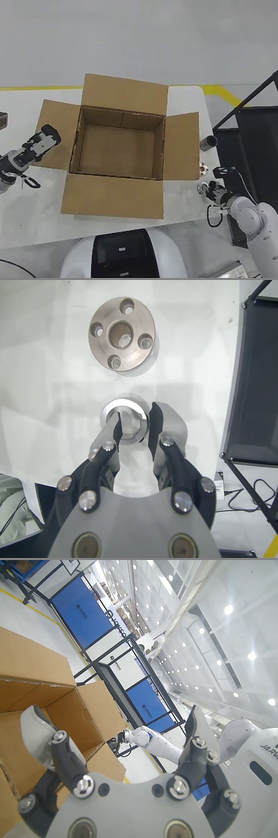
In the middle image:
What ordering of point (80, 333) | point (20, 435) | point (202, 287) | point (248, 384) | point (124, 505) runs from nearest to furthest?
point (124, 505) < point (202, 287) < point (80, 333) < point (20, 435) < point (248, 384)

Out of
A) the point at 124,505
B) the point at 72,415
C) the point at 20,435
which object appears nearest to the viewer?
the point at 124,505

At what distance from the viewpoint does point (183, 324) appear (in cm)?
10.3

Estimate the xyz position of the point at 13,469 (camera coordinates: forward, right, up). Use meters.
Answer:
(0.198, -0.208, -0.083)

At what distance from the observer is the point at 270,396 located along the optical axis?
54.8cm

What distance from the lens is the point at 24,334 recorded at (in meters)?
0.14

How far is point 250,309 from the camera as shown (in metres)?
0.49

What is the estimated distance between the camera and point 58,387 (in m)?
0.14

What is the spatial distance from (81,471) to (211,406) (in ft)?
0.40

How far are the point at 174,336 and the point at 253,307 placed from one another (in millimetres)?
747

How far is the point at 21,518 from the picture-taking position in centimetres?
56.5

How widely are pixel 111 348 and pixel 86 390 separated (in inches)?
2.36

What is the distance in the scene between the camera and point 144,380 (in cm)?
12.3

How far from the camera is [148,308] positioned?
10.5cm

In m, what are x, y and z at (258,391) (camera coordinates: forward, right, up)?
(0.559, 0.569, 0.131)

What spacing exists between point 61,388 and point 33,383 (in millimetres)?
41

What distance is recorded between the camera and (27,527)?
575 millimetres

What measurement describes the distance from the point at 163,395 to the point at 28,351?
167mm

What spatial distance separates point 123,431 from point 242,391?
0.69 meters

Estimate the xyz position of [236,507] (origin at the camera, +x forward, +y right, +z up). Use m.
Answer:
(0.742, 0.605, -0.554)

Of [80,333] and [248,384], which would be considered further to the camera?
[248,384]

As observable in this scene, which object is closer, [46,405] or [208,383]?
[208,383]

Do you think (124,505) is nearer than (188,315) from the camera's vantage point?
Yes
